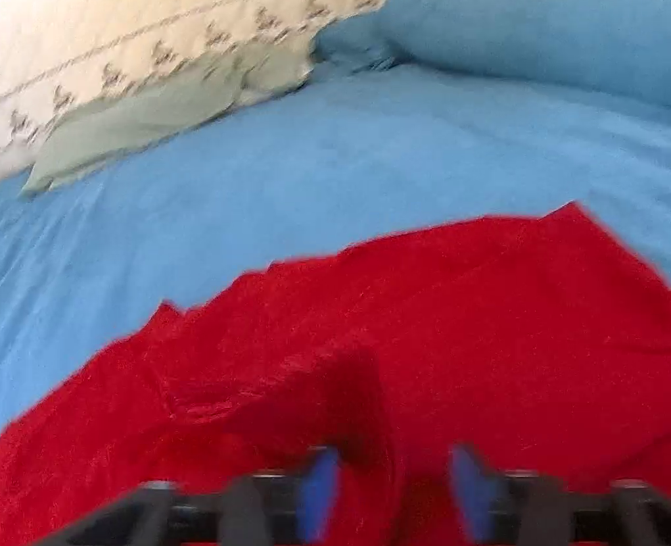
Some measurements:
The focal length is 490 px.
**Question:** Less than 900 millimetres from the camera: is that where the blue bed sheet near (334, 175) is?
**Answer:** Yes.

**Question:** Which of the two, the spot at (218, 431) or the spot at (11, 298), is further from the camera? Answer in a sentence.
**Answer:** The spot at (11, 298) lies farther out.

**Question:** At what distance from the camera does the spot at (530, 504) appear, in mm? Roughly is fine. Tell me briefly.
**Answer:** Roughly 82 millimetres from the viewpoint.

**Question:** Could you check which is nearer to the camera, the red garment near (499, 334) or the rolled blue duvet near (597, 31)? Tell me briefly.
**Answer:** the red garment

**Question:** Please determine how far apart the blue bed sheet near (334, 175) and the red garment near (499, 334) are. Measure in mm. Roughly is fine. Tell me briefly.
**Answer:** approx 306 millimetres

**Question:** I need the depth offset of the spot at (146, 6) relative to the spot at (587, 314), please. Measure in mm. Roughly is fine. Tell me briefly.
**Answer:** About 972 millimetres further away.

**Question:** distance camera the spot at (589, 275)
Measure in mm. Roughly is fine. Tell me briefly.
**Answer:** 227 millimetres, roughly.

